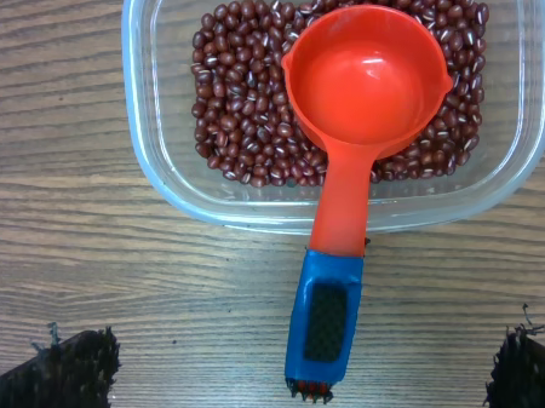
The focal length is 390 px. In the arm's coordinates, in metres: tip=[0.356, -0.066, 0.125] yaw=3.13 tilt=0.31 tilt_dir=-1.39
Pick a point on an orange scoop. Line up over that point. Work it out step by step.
Orange scoop: at (367, 79)
Spot straight below the gripper: (316, 296)
Gap right in the image ≈ 0.019 m
Gap up in the image ≈ 0.082 m
Image right, in the arm's axes = (cos(yaw), sin(yaw)) = (cos(3.13), sin(3.13)) = (-1.000, 0.012)
Image up, in the arm's axes = (-sin(yaw), cos(yaw)) = (-0.012, -1.000)
Move = gap right × image right + gap up × image up = 0.019 × (-1.000, 0.012) + 0.082 × (-0.012, -1.000) = (-0.020, -0.082) m
Goal = tip + move = (0.356, -0.066) + (-0.020, -0.082) = (0.336, -0.148) m
Distance to move = √((-0.020)² + (-0.082)²) = 0.084 m
Lined up to begin with (within 0.02 m)? 0.084 ≥ 0.02, so no
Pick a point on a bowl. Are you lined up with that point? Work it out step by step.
Bowl: at (411, 204)
Spot straight below the gripper: (316, 296)
Gap right in the image ≈ 0.035 m
Gap up in the image ≈ 0.029 m
Image right, in the arm's axes = (cos(yaw), sin(yaw)) = (cos(3.13), sin(3.13)) = (-1.000, 0.012)
Image up, in the arm's axes = (-sin(yaw), cos(yaw)) = (-0.012, -1.000)
Move = gap right × image right + gap up × image up = 0.035 × (-1.000, 0.012) + 0.029 × (-0.012, -1.000) = (-0.035, -0.029) m
Goal = tip + move = (0.356, -0.066) + (-0.035, -0.029) = (0.321, -0.095) m
Distance to move = √((-0.035)² + (-0.029)²) = 0.045 m
Lined up (within 0.02 m)? 0.045 ≥ 0.02, so no
